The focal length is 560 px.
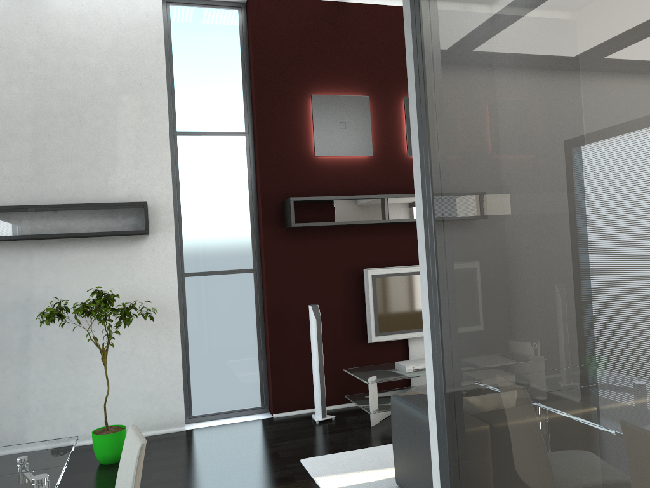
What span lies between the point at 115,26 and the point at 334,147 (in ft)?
8.28

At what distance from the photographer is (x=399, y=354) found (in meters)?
6.38

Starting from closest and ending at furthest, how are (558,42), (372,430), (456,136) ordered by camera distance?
(558,42) → (456,136) → (372,430)

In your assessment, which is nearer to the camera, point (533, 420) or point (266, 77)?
point (533, 420)

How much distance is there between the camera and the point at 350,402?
20.3ft

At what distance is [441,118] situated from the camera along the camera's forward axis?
5.37 ft

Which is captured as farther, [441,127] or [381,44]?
[381,44]

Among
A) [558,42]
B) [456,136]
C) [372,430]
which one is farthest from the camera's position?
[372,430]

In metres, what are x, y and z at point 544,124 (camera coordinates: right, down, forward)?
(0.47, -0.26, 1.22)

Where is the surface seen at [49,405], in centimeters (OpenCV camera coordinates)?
(-260, 153, 532)

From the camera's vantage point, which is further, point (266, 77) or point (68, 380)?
point (266, 77)

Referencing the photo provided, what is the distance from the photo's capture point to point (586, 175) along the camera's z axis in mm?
1107

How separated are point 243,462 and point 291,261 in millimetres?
2163

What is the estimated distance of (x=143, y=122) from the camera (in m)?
5.66

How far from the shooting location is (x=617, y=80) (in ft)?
3.35

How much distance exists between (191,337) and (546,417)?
5.08m

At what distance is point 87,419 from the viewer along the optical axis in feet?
17.8

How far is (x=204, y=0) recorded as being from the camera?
608cm

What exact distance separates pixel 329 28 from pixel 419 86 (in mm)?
4915

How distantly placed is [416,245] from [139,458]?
15.3ft

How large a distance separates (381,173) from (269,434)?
3.04 metres

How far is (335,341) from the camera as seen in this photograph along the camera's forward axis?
6165mm

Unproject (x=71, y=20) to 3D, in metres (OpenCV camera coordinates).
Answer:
(-2.48, -2.18, 5.50)
